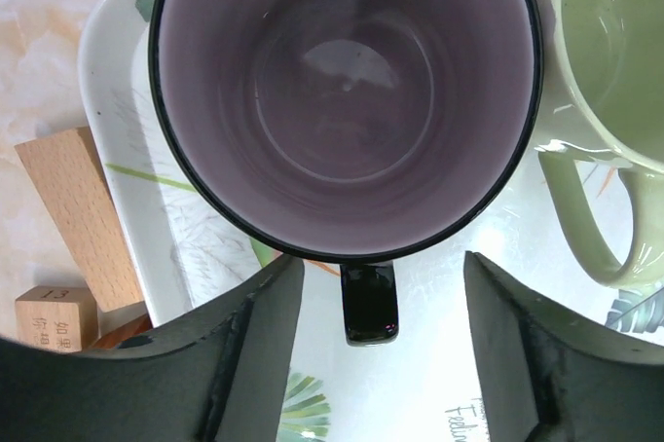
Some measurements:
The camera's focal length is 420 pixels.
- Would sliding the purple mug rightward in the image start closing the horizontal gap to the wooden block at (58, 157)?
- No
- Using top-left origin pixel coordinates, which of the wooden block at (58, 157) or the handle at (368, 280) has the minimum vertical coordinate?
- The wooden block
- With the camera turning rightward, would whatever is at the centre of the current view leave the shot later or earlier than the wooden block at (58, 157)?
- Later
